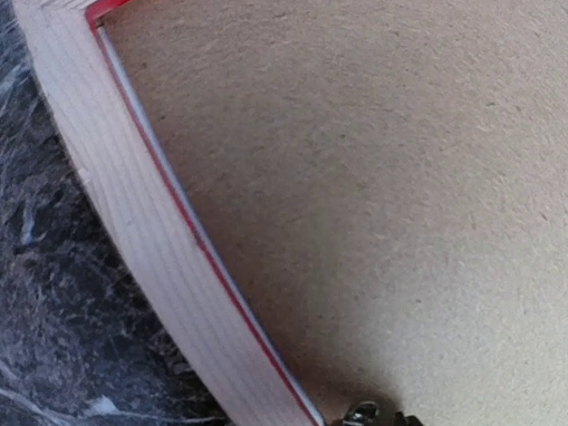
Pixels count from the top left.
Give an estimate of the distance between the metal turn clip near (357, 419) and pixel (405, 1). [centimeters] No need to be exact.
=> 11 cm
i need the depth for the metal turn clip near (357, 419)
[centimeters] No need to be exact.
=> 9 cm
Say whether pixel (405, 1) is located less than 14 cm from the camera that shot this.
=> yes
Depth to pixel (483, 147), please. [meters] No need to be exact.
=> 0.09 m
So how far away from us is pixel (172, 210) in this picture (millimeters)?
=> 80 mm
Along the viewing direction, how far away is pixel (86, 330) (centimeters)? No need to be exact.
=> 9 cm
